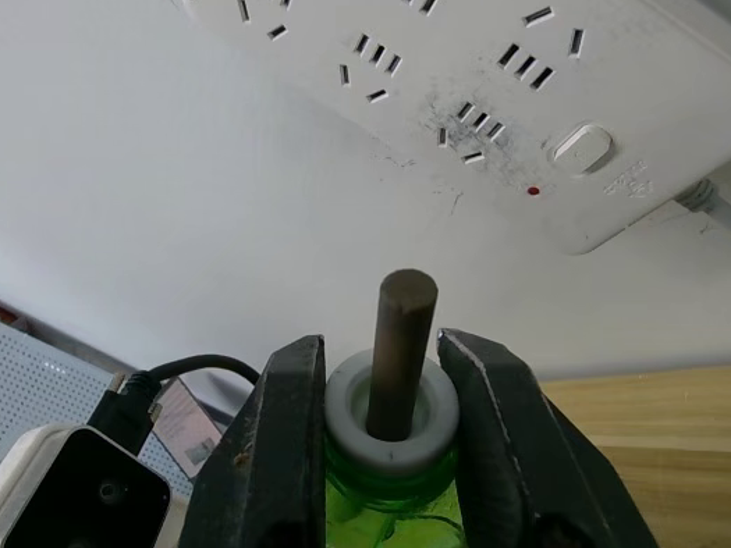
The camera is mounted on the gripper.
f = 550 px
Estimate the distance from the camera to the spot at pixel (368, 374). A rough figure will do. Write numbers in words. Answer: Nine centimetres
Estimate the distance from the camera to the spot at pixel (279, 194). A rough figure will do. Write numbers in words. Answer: Thirty-five centimetres
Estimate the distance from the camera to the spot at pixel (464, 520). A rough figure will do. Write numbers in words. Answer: Eight centimetres
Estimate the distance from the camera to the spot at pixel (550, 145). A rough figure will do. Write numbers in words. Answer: Seventeen centimetres
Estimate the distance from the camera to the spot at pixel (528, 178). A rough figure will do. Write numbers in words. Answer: Eighteen centimetres
